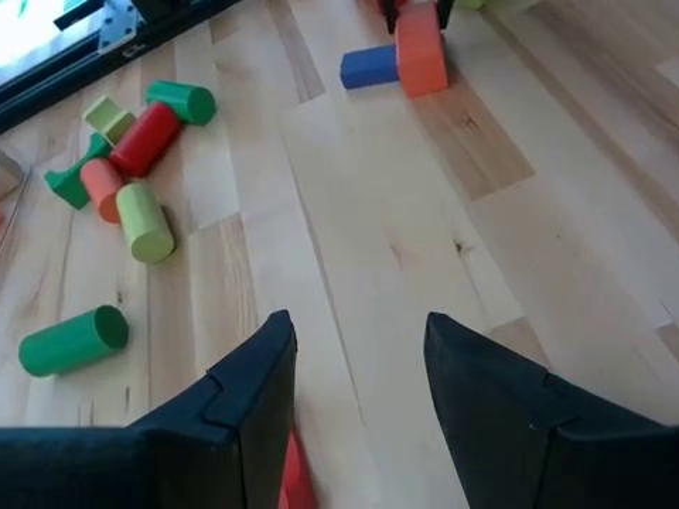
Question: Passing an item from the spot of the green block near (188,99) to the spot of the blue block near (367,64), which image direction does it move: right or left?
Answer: right

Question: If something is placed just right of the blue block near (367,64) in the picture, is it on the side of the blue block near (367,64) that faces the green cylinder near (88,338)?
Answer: no

